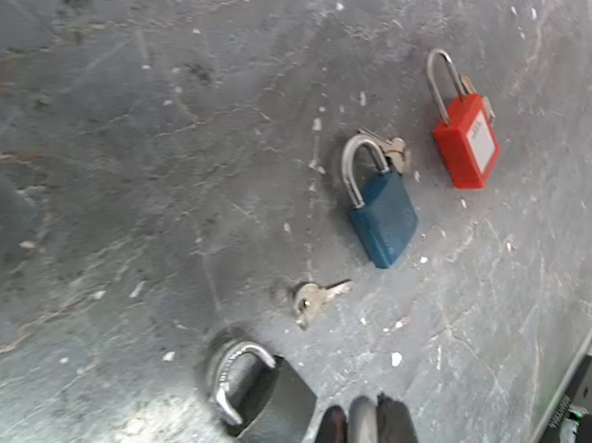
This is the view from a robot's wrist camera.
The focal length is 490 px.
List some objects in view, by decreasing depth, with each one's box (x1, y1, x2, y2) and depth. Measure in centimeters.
red padlock: [426, 48, 499, 189], 30.4 cm
blue padlock: [341, 133, 418, 268], 24.7 cm
small metal key: [294, 280, 353, 329], 22.2 cm

